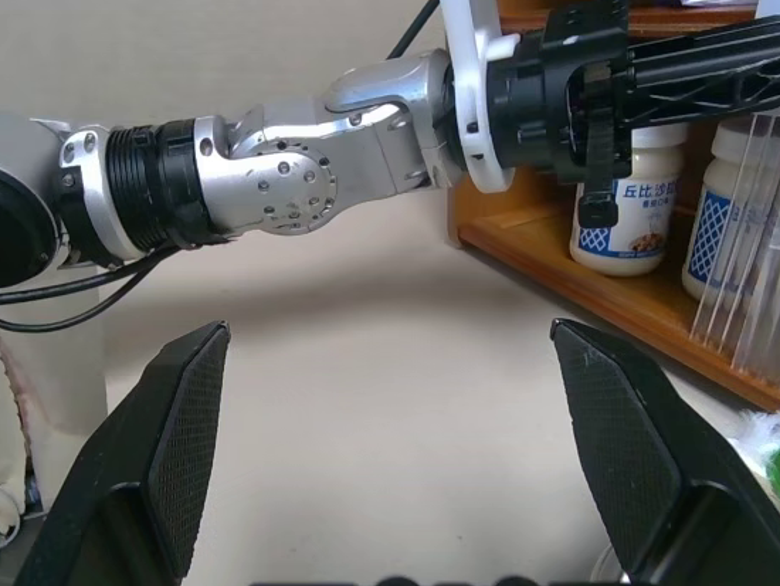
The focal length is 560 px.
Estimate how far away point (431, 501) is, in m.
0.238
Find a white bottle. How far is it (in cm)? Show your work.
Position in the image: (739, 186)
Edges: (715, 287), (761, 124)
Span in the image = √((761 − 715)² + (287 − 124)²) = 169 px
Real span ≈ 7.3 cm
Depth = focal length × real span / span in the image = 560 × 7.3 / 169 = 24.2 cm
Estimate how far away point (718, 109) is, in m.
0.174
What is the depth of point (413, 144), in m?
0.233
